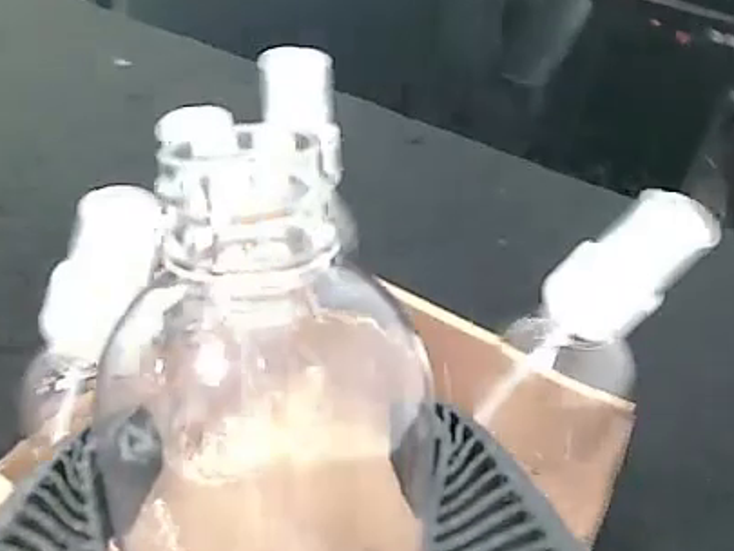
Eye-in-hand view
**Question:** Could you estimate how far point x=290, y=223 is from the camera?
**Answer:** 10 cm

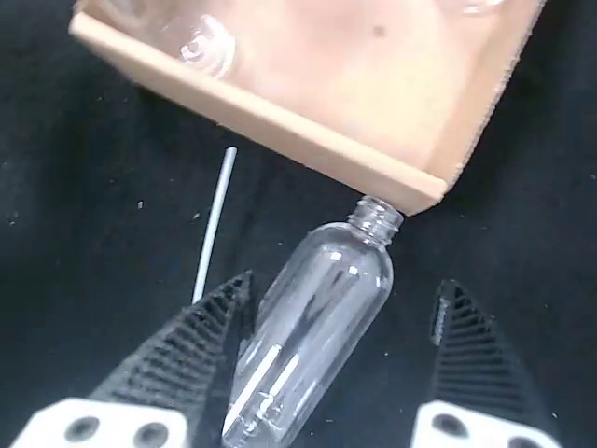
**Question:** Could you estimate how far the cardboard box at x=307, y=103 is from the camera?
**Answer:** 20 cm

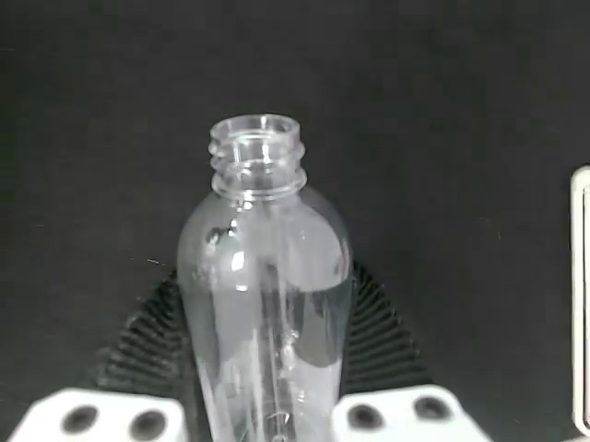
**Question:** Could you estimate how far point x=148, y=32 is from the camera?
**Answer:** 19 cm

